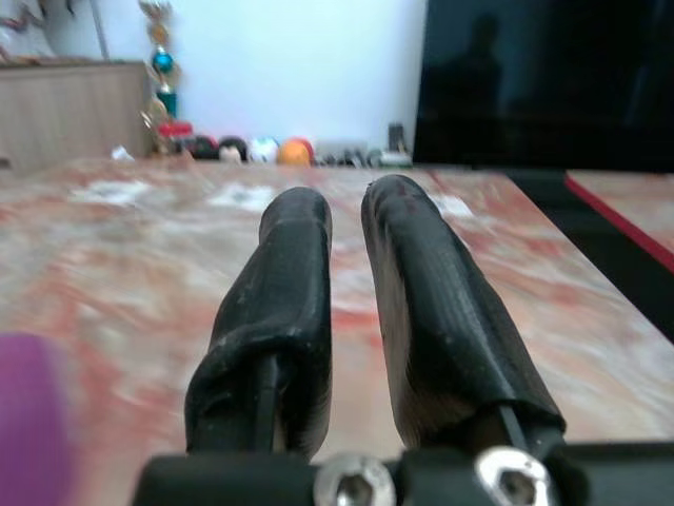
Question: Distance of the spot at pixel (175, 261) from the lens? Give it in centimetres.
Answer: The camera is separated from the spot at pixel (175, 261) by 43.1 cm.

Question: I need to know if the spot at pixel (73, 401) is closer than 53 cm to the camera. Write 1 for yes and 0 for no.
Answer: 1

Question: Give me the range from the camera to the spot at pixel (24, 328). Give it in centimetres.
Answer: The z-distance from the camera to the spot at pixel (24, 328) is 32.9 cm.

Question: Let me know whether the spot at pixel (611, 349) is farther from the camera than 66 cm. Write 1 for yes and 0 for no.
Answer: 0

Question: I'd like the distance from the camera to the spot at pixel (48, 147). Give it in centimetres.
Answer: From where the picture was taken, the spot at pixel (48, 147) is about 96.4 cm away.

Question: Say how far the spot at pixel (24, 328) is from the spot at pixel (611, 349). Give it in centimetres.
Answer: Taking depth into account, the spot at pixel (24, 328) and the spot at pixel (611, 349) are 45.6 cm apart.

